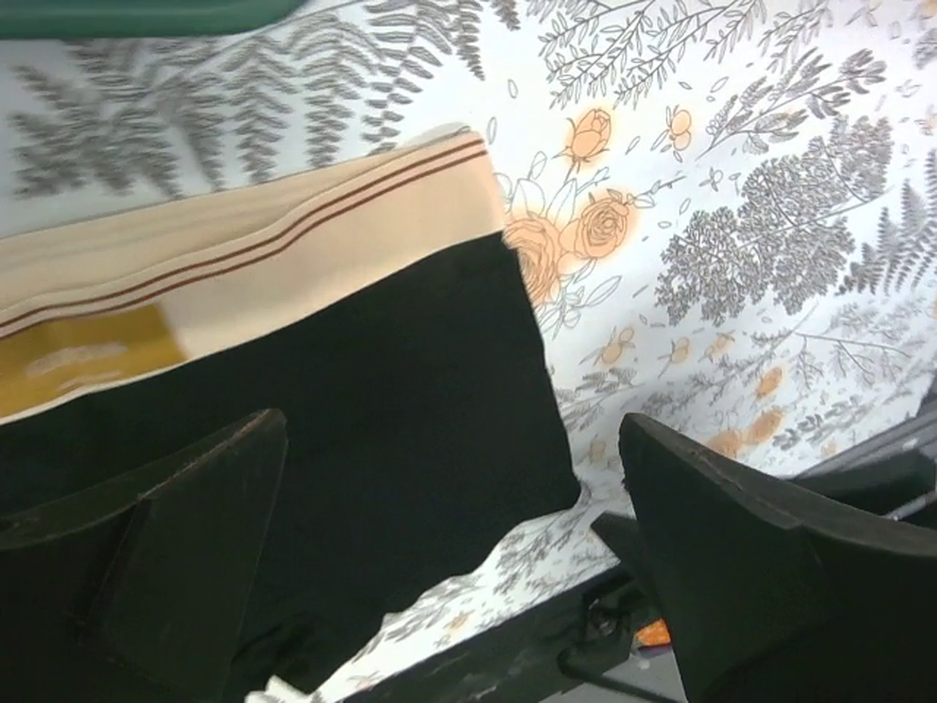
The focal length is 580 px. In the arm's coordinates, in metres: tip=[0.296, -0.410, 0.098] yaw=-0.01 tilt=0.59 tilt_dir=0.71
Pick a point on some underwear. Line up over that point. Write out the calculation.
Underwear: at (375, 322)
Where the gripper would land: (357, 314)
Offset right in the picture ≈ 0.006 m
Offset up in the picture ≈ -0.005 m
Picture right, in the arm's axes = (cos(yaw), sin(yaw)) = (cos(-0.01), sin(-0.01)) = (1.000, -0.010)
Picture up, in the arm's axes = (-sin(yaw), cos(yaw)) = (0.010, 1.000)
Move = offset right × picture right + offset up × picture up = 0.006 × (1.000, -0.010) + (-0.005) × (0.010, 1.000) = (0.006, -0.005) m
Target = tip + move = (0.296, -0.410) + (0.006, -0.005) = (0.302, -0.415) m
Length of the move = √(0.006² + (-0.005)²) = 0.008 m
Lined up to begin with (within 0.02 m)? 0.008 < 0.02, so yes
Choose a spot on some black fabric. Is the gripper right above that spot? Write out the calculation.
Black fabric: at (412, 388)
Where the gripper would land: (357, 314)
Offset right in the picture ≈ 0.019 m
Offset up in the picture ≈ -0.037 m
Picture right, in the arm's axes = (cos(yaw), sin(yaw)) = (cos(-0.01), sin(-0.01)) = (1.000, -0.010)
Picture up, in the arm's axes = (-sin(yaw), cos(yaw)) = (0.010, 1.000)
Move = offset right × picture right + offset up × picture up = 0.019 × (1.000, -0.010) + (-0.037) × (0.010, 1.000) = (0.019, -0.037) m
Target = tip + move = (0.296, -0.410) + (0.019, -0.037) = (0.315, -0.447) m
Length of the move = √(0.019² + (-0.037)²) = 0.042 m
Lined up (within 0.02 m)? 0.042 ≥ 0.02, so no
